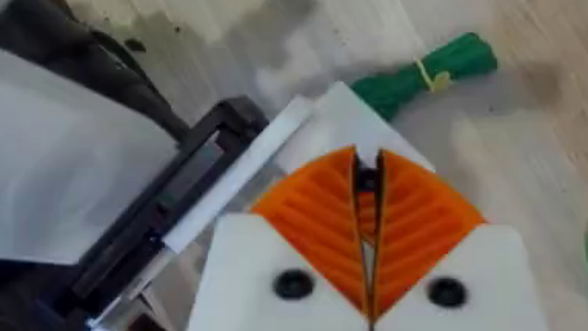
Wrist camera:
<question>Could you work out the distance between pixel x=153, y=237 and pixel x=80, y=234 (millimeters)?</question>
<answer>27mm</answer>
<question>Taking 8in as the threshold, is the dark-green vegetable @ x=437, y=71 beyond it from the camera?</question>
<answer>Yes</answer>
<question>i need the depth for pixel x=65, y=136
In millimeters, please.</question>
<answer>169mm</answer>
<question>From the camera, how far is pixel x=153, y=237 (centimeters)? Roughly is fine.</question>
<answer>22cm</answer>
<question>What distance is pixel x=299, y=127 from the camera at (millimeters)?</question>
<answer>203mm</answer>
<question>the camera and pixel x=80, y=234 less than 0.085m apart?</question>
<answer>No</answer>
